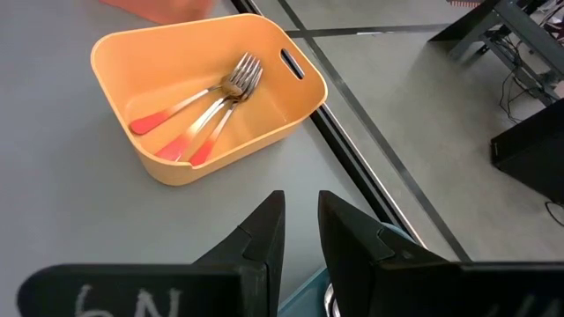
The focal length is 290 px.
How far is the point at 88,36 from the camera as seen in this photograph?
340mm

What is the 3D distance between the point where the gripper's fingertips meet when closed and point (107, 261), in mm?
210

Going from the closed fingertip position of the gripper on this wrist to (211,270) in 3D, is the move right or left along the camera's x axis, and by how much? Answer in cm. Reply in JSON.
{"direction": "left", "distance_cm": 1.9}

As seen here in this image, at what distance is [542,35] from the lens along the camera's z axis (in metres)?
2.021

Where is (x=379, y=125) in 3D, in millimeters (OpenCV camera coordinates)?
(615, -194, 1779)

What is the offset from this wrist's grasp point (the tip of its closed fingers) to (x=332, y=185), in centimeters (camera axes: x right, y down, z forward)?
(5.4, 1.7, 24.3)

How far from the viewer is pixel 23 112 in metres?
0.272

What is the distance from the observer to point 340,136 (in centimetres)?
37.8

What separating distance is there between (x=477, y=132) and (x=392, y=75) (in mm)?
758

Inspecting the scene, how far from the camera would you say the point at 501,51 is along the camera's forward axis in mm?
2377

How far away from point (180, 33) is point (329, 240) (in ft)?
0.906

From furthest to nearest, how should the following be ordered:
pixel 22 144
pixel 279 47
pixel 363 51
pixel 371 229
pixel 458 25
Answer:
pixel 458 25 > pixel 363 51 > pixel 279 47 > pixel 22 144 > pixel 371 229

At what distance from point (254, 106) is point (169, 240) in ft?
0.622

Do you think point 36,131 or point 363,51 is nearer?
point 36,131

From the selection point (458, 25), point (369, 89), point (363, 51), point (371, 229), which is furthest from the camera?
point (458, 25)

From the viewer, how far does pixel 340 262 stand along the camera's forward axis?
0.085m

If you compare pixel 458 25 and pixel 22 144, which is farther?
pixel 458 25

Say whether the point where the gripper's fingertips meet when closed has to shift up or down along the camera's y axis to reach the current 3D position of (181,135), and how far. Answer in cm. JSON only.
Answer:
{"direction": "up", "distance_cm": 4.1}

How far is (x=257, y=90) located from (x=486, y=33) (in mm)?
2890

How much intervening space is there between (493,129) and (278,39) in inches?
97.64

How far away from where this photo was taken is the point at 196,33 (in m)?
0.304

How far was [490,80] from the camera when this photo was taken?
2596mm

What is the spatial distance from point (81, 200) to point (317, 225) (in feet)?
0.754

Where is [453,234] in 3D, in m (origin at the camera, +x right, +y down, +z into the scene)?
(0.938, 0.422, 1.542)

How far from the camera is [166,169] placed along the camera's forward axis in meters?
0.233

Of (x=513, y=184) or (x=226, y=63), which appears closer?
(x=226, y=63)

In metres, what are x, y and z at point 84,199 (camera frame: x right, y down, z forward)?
(-0.174, 0.038, 0.253)
